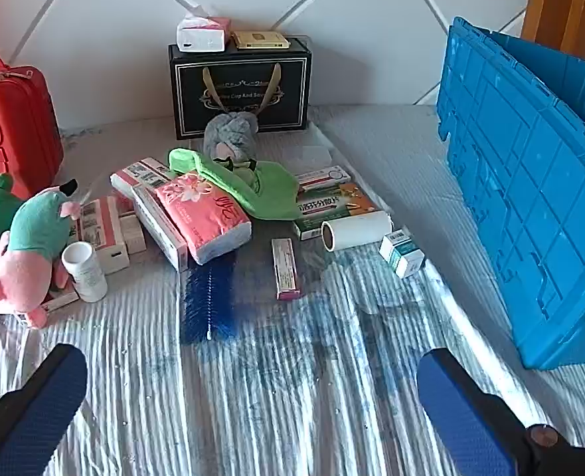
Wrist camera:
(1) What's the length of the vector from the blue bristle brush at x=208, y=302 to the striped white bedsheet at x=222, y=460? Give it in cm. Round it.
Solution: My estimate is 19 centimeters.
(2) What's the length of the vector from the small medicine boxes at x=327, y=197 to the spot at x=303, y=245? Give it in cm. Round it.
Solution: My estimate is 10 centimeters.
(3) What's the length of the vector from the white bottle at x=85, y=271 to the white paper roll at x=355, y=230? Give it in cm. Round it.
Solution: My estimate is 35 centimeters.
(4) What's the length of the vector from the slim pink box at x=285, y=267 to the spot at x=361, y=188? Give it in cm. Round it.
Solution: My estimate is 22 centimeters.
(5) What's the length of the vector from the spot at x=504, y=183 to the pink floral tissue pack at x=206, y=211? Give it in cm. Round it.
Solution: My estimate is 40 centimeters.
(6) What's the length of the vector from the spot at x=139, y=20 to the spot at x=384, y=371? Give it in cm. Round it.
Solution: My estimate is 74 centimeters.
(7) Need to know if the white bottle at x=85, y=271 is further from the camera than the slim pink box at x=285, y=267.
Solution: no
